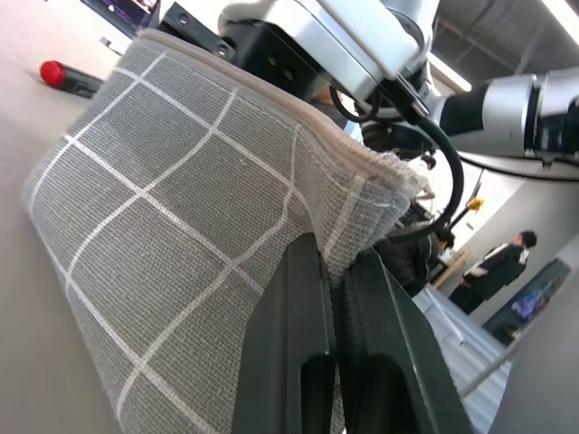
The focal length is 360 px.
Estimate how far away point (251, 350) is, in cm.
6.1
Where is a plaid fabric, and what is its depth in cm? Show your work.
Location: (167, 203)
Endpoints: (90, 352), (292, 97)
Apparent size = √((292 - 90)² + (352 - 97)²) = 325 px
True size ≈ 9.7 cm
Depth = focal length × true size / apparent size = 360 × 9.7 / 325 = 10.7 cm
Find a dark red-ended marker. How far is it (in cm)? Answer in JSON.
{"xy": [59, 76], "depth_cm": 27.5}
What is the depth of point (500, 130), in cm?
29.5
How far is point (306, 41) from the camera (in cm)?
12.5
